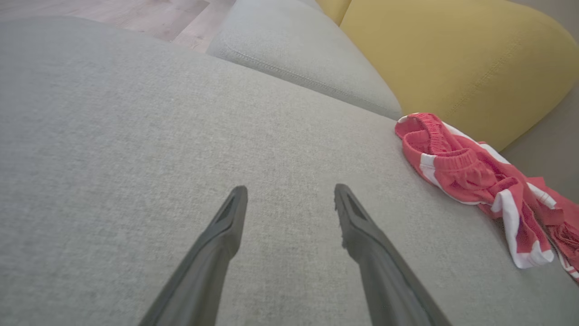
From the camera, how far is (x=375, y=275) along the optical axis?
67 millimetres

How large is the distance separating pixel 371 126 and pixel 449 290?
235mm

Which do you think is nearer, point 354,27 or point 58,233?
point 58,233

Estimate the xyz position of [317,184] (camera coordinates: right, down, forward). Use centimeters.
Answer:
(2.6, 1.0, 20.3)

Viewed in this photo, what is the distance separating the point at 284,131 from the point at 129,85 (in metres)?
0.157

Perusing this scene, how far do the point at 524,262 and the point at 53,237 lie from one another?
1.370 feet

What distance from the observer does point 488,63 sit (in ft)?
1.633

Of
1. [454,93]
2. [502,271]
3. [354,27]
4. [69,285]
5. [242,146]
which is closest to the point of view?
[69,285]

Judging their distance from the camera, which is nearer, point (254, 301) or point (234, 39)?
point (254, 301)

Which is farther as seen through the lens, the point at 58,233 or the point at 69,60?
the point at 69,60

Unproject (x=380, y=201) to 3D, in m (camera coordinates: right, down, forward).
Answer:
(0.091, 0.028, 0.219)

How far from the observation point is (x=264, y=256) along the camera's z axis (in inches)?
5.66

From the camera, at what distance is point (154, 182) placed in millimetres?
149

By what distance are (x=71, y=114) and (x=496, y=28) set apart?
2.620 feet

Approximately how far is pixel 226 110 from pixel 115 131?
10.0 centimetres

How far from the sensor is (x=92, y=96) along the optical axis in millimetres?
181

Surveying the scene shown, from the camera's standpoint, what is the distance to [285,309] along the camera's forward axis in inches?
5.10

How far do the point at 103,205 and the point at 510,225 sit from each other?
38.3 centimetres

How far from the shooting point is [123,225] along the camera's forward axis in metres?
0.126

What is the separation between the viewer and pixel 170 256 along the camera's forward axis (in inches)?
4.91

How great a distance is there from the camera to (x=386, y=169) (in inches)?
10.33

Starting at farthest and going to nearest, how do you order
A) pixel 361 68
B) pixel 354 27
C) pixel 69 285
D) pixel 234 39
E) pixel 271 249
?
pixel 354 27 > pixel 361 68 > pixel 234 39 > pixel 271 249 > pixel 69 285

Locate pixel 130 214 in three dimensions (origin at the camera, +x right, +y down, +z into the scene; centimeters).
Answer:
(-9.5, 2.5, 13.0)
